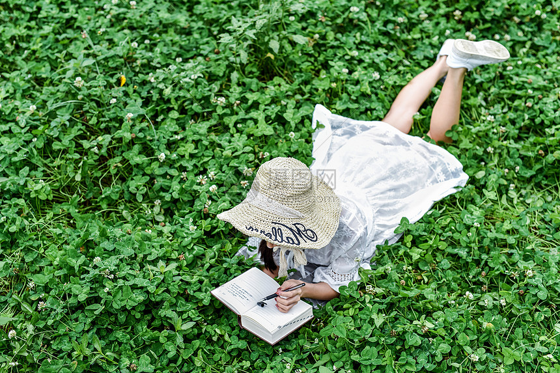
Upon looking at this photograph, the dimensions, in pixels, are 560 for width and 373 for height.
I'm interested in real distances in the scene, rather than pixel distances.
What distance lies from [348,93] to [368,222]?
1.49 meters

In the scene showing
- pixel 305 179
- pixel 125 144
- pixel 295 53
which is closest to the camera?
pixel 305 179

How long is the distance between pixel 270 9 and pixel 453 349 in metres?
2.89

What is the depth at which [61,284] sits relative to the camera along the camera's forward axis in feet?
9.15

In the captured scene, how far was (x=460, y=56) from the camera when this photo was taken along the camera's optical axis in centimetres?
355

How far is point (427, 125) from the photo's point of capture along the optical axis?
4.06 metres

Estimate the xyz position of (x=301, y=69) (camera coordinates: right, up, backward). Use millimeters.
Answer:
(185, 996, -4234)

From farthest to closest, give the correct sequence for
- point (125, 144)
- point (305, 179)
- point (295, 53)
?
point (295, 53), point (125, 144), point (305, 179)

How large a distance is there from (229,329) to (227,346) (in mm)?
99

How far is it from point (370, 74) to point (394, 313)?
2213 millimetres

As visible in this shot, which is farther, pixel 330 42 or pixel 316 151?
pixel 330 42

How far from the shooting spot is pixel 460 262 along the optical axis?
3.18 metres

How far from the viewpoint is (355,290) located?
9.43ft

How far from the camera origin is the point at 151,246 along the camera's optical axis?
3.02m

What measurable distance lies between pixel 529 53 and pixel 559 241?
210cm

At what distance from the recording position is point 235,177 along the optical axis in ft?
11.4

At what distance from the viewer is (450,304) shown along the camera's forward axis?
9.61 ft

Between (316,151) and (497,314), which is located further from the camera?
(316,151)

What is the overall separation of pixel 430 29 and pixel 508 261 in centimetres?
247

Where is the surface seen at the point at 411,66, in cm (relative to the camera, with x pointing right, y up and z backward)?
(117, 107, -443)

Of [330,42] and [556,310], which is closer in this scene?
[556,310]

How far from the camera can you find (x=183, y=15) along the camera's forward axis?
4.49 m

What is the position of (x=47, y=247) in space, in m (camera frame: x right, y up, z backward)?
(-1.43, -0.38, -3.06)
